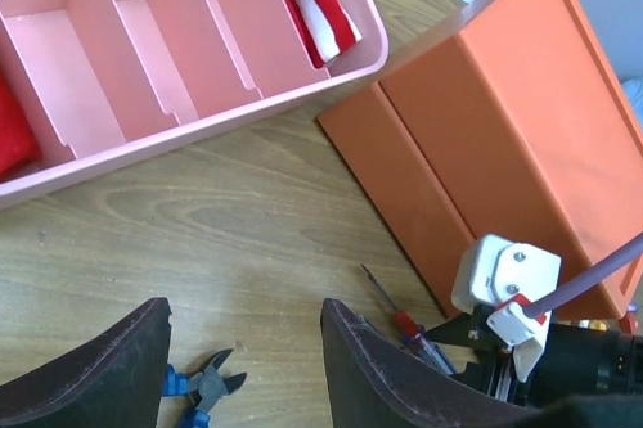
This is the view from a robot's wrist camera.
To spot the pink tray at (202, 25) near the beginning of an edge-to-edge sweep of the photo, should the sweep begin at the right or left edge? left
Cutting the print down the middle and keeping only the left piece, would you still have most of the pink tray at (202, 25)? yes
